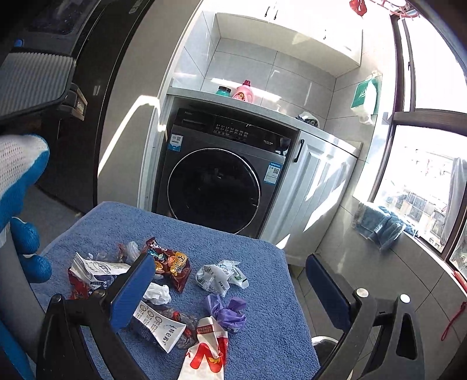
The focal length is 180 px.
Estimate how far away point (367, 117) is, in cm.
71.1
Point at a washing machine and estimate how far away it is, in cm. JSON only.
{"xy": [222, 167], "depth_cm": 84.9}
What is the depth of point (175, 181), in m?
0.887
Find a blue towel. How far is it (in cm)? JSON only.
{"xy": [273, 347], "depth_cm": 23.2}
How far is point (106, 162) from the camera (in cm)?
81.0
